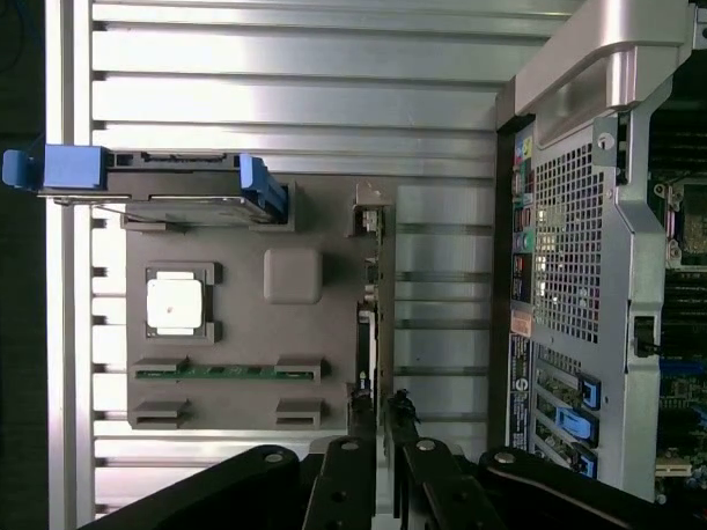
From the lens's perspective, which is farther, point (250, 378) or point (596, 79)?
point (250, 378)

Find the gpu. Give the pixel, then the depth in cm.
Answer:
(369, 303), 31.0 cm

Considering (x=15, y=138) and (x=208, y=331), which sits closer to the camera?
(x=208, y=331)

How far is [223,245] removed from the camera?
37.0 cm

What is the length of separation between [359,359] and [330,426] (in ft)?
0.35

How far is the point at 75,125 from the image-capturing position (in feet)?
1.24

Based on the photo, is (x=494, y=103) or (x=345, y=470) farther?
(x=494, y=103)

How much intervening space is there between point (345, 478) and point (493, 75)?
368 millimetres

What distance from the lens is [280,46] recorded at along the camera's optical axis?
376 mm

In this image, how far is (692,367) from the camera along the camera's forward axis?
0.36 metres

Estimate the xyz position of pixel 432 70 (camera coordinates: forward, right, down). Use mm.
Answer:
(377, 65, -161)

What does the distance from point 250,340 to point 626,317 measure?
269mm

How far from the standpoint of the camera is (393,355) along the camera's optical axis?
1.239 feet

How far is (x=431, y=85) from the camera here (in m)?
0.38

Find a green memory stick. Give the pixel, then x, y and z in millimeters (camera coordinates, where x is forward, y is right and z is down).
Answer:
(226, 370), at (357, -100, 83)

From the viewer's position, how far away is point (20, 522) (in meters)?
1.31

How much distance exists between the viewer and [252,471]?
9.2 centimetres

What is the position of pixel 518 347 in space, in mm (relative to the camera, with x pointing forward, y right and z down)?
(365, 134, 67)

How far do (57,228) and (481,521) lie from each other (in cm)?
40.9
